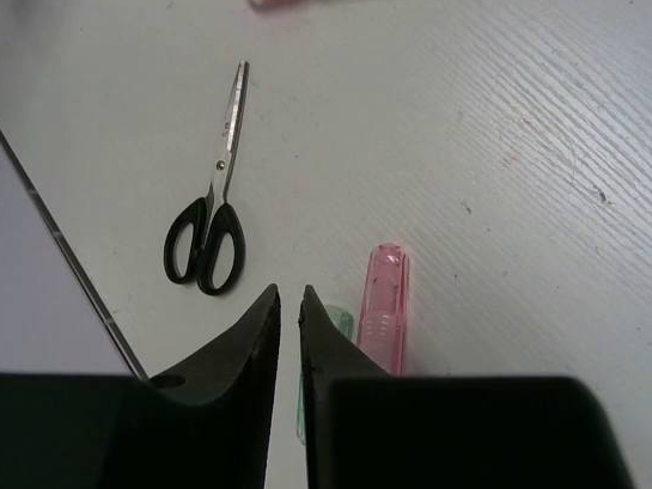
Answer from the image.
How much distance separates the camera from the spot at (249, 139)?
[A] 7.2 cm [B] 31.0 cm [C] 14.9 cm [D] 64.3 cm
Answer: [B] 31.0 cm
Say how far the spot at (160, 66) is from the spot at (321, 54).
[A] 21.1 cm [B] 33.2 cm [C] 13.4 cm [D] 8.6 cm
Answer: [C] 13.4 cm
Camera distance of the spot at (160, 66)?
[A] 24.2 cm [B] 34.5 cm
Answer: [B] 34.5 cm
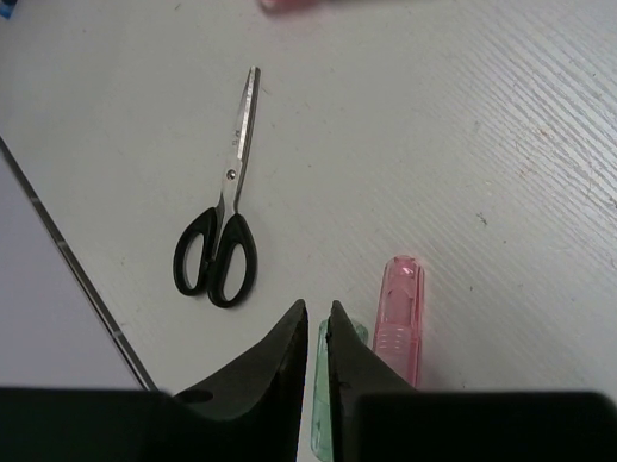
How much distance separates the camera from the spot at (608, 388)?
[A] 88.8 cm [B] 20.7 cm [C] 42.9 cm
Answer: [B] 20.7 cm
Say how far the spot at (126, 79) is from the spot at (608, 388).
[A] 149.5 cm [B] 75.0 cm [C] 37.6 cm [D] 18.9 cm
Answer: [C] 37.6 cm
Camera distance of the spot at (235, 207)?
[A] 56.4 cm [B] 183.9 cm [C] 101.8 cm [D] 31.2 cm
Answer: [D] 31.2 cm
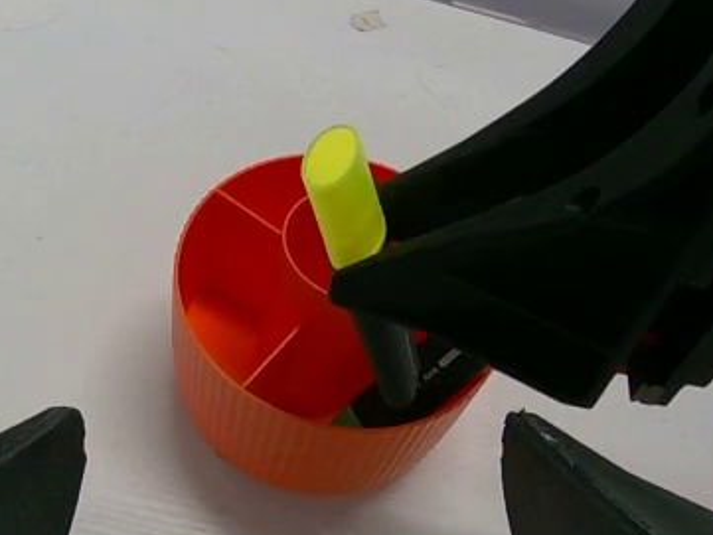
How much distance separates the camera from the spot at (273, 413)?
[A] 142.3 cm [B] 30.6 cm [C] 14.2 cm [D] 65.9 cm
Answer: [B] 30.6 cm
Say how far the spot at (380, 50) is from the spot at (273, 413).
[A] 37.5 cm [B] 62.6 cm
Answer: [A] 37.5 cm
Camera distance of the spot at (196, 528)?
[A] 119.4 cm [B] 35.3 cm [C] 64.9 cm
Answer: [B] 35.3 cm
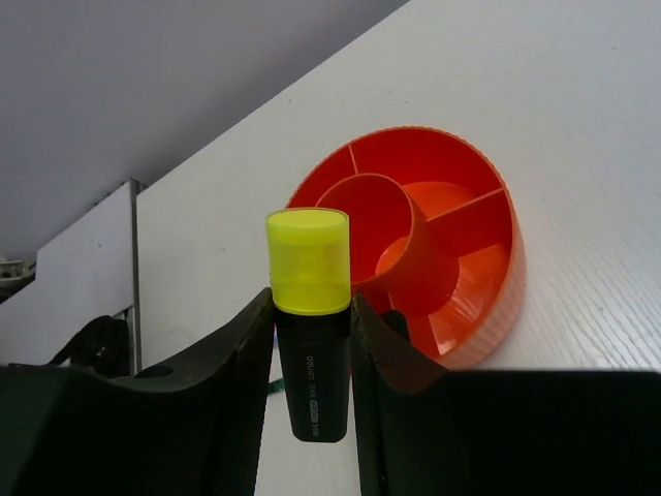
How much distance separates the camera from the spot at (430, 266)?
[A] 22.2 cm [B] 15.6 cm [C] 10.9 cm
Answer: [A] 22.2 cm
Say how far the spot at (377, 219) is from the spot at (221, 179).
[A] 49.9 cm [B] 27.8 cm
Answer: [B] 27.8 cm
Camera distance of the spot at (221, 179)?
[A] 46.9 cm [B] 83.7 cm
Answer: [A] 46.9 cm
